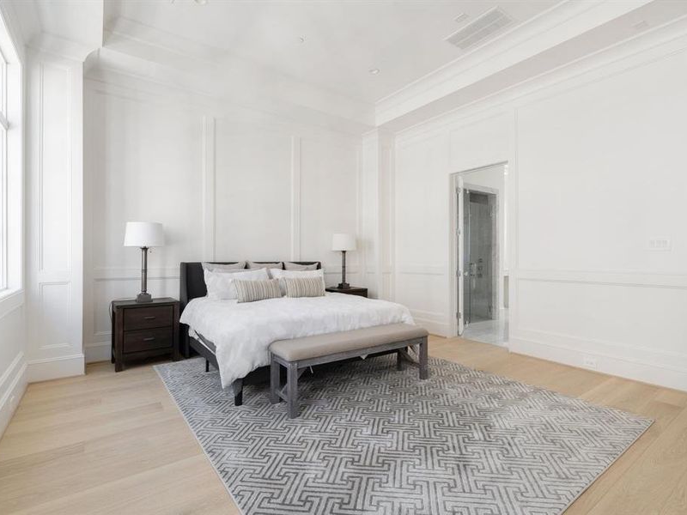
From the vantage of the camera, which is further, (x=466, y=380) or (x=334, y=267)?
(x=334, y=267)

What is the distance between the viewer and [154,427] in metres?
2.63

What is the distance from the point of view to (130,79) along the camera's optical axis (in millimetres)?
4214

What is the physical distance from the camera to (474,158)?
4.97 m

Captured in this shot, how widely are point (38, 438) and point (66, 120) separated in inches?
110

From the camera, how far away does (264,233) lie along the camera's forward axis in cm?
525

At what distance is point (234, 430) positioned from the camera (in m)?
2.56

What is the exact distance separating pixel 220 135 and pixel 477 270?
402 cm

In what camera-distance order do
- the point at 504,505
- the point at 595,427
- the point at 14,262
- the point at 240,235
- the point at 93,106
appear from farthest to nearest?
the point at 240,235 → the point at 93,106 → the point at 14,262 → the point at 595,427 → the point at 504,505

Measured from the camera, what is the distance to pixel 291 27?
378cm

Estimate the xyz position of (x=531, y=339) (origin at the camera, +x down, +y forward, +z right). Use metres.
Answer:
(0.95, 4.34, 2.17)

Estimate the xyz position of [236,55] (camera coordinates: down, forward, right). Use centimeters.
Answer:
(-233, 439, -123)

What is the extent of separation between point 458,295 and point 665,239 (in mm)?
2524

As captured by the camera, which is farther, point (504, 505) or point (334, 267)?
point (334, 267)

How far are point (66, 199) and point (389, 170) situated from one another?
14.0 ft

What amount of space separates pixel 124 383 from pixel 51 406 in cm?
58

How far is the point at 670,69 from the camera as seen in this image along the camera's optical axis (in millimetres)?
3288

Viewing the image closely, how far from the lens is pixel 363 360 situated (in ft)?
13.6

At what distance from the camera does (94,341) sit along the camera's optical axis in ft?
13.6

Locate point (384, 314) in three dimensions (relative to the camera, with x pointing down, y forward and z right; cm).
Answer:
(56, 370, 40)

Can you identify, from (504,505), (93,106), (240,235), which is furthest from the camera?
(240,235)

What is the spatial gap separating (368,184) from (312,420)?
4.18 m

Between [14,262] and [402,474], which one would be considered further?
[14,262]
